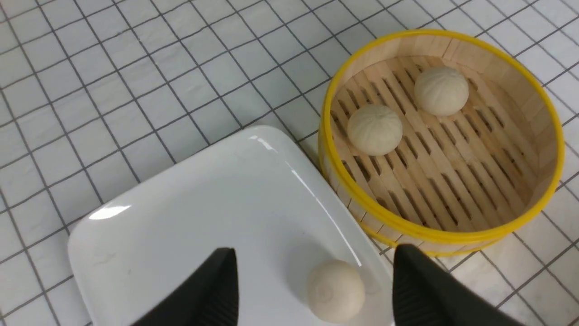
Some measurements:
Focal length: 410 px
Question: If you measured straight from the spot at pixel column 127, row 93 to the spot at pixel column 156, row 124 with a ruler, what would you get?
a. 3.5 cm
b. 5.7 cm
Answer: b.

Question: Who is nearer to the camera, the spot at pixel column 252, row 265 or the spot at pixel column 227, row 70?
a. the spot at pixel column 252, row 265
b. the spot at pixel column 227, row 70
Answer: a.

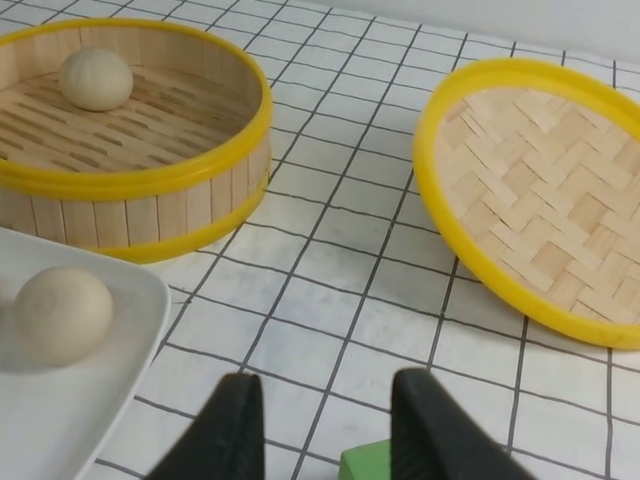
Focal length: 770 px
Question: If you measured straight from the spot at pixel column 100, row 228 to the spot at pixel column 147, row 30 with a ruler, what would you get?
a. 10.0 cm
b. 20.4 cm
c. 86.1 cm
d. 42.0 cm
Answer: b.

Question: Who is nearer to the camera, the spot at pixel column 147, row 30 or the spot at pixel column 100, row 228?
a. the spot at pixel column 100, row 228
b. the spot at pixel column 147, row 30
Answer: a.

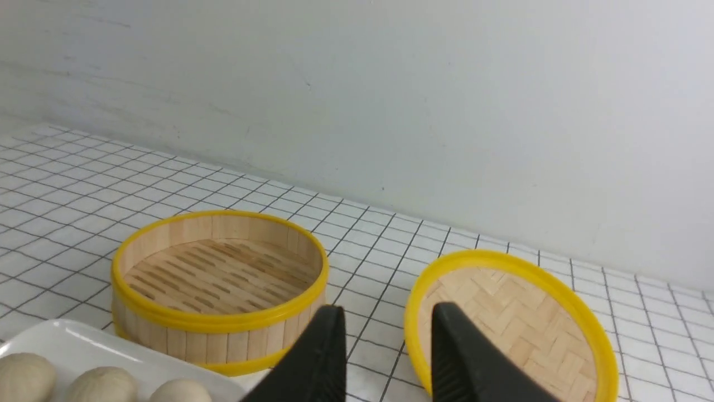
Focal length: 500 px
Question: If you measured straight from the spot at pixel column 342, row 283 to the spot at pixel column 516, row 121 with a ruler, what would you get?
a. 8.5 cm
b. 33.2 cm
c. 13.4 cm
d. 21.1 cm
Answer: b.

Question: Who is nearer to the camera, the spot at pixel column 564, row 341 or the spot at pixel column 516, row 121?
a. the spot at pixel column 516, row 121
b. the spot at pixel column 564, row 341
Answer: b.

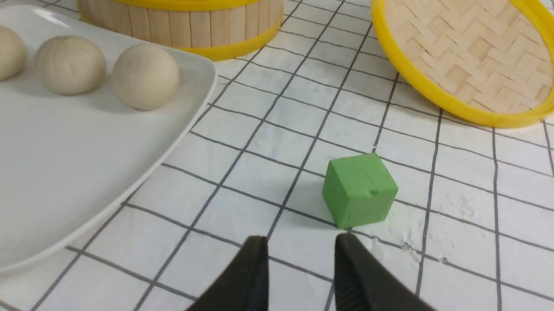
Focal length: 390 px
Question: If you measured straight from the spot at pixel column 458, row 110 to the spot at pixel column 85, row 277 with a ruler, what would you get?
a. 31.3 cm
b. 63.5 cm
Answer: a.

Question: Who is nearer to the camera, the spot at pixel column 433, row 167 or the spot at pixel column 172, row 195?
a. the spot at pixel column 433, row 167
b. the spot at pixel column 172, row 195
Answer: b.

